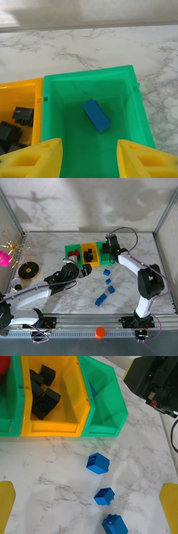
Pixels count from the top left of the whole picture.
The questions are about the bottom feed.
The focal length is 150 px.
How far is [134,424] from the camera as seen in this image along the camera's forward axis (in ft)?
1.69

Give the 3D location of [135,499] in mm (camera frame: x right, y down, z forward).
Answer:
(127, 147, 395)

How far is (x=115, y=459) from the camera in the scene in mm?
396

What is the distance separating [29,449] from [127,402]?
402 mm

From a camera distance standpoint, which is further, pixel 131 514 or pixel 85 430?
pixel 131 514

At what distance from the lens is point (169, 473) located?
1.827 ft

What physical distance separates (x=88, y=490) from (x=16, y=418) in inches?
7.93

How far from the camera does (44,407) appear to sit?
0.28 m

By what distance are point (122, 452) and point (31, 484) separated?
0.880 feet

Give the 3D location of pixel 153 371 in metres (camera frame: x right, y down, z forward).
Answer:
(0.095, -0.108, 0.212)

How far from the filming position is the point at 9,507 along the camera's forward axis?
9.0cm

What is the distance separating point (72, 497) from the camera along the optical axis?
11.22 inches

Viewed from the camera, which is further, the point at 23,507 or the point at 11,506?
the point at 23,507

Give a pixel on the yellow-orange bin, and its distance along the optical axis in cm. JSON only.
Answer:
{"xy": [68, 389], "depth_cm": 32.7}

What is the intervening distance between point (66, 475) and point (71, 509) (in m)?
0.07

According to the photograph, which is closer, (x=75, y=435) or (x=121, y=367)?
(x=75, y=435)

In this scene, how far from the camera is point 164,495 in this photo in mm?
93

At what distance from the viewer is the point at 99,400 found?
41.6 cm
